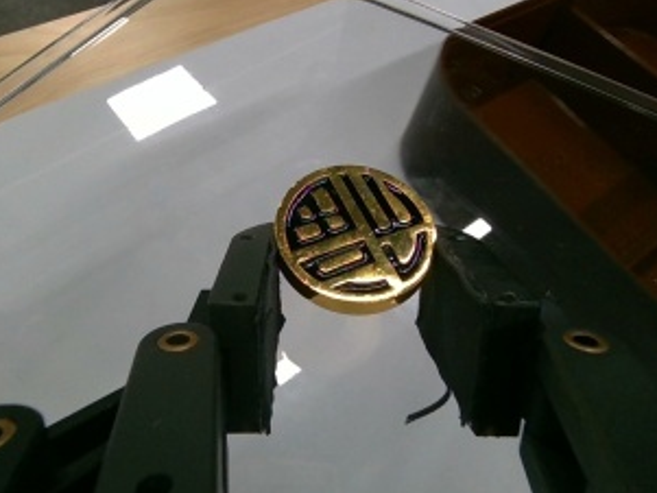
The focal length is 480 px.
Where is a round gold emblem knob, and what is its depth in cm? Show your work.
Pixel: (352, 221)
Opposite edges: (275, 220), (428, 258)
Size in pixels = √((428 - 275)² + (258 - 220)²) = 158 px
Actual size ≈ 3.1 cm
Distance from the camera = focal length · actual size / size in pixels = 480 · 3.1 / 158 = 9.4 cm
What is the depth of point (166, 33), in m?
0.287
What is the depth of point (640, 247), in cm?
25.1
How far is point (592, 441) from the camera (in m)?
0.053
